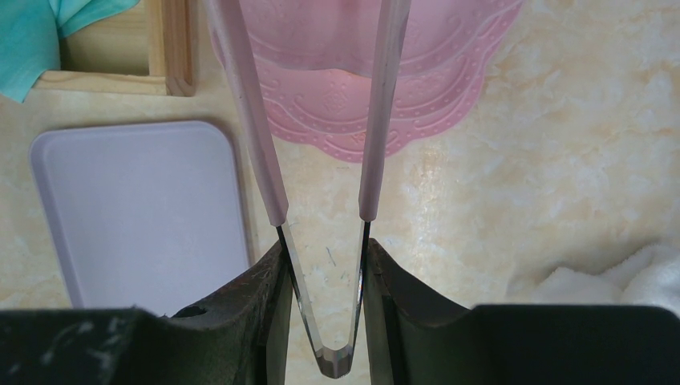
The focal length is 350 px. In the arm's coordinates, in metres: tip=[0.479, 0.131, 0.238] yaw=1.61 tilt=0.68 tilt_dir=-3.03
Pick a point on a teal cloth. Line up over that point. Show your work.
Teal cloth: pixel (38, 22)
Going straight down, the gripper lands at: (346, 175)
Offset right in the picture ≈ -0.273 m
Offset up in the picture ≈ 0.138 m
Picture right, in the arm's axes = (cos(yaw), sin(yaw)) = (cos(1.61), sin(1.61)) = (-0.039, 0.999)
Picture up, in the arm's axes = (-sin(yaw), cos(yaw)) = (-0.999, -0.039)
Move = offset right × picture right + offset up × picture up = -0.273 × (-0.039, 0.999) + 0.138 × (-0.999, -0.039) = (-0.127, -0.278) m
Target = tip + move = (0.479, 0.131) + (-0.127, -0.278) = (0.352, -0.147) m
Distance to move = √((-0.127)² + (-0.278)²) = 0.306 m
Lined up before moving (within 0.02 m)? 0.306 ≥ 0.02, so no
